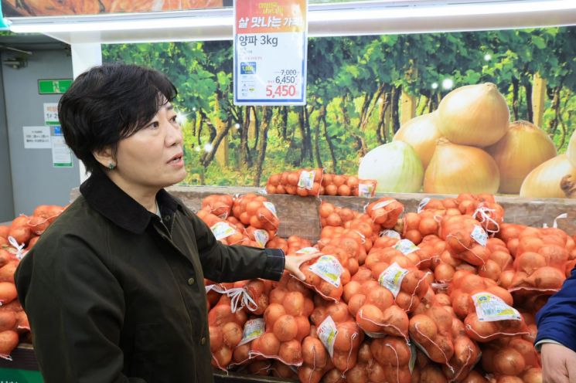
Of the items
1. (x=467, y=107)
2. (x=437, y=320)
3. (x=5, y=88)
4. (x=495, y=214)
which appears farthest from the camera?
(x=5, y=88)

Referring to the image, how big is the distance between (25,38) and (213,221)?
14.4 ft

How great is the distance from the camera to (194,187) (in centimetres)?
318

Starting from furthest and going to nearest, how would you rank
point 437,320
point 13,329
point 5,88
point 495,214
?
point 5,88 > point 495,214 > point 13,329 > point 437,320

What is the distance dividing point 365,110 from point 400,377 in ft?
8.86

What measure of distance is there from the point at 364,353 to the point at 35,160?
5.63 m

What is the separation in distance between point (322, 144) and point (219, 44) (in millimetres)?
1508

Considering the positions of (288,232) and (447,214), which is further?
(288,232)

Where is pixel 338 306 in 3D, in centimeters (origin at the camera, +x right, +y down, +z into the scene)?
(22, 50, 152)

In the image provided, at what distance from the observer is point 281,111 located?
369cm

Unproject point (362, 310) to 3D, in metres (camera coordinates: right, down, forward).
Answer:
(0.29, 0.46, 1.35)

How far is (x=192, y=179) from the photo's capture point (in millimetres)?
3990

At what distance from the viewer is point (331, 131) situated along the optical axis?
364 centimetres

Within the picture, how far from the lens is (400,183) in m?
3.54

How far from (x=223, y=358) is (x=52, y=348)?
76 cm

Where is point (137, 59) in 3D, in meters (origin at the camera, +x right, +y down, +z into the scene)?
(-1.66, -1.46, 3.90)

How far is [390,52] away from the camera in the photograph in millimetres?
3393

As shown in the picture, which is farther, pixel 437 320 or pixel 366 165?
pixel 366 165

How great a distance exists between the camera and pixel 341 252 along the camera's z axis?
5.77 feet

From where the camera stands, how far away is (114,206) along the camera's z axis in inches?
42.1

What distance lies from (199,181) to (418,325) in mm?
3113

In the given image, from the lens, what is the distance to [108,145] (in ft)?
3.47

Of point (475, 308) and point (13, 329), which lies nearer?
point (475, 308)
